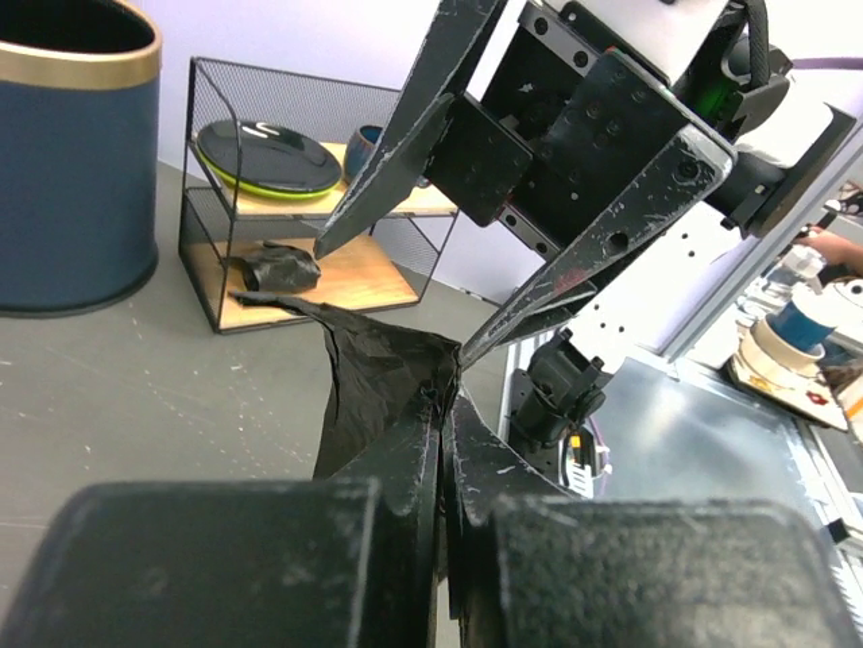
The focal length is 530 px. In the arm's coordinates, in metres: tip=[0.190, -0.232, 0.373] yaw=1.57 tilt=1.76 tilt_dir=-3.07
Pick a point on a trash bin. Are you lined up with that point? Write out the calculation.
Trash bin: at (78, 61)
Spot straight below the gripper: (441, 392)
Error right in the image ≈ -0.281 m
Error up in the image ≈ 0.341 m
Image right, in the arm's axes = (cos(yaw), sin(yaw)) = (cos(1.57), sin(1.57)) = (0.001, 1.000)
Image up, in the arm's axes = (-sin(yaw), cos(yaw)) = (-1.000, 0.001)
Move = error right × image right + error up × image up = -0.281 × (0.001, 1.000) + 0.341 × (-1.000, 0.001) = (-0.341, -0.281) m
New position = tip + move = (0.190, -0.232) + (-0.341, -0.281) = (-0.151, -0.513) m
Distance to move = √((-0.341)² + (-0.281)²) = 0.442 m
Lined up (within 0.02 m)? 0.442 ≥ 0.02, so no
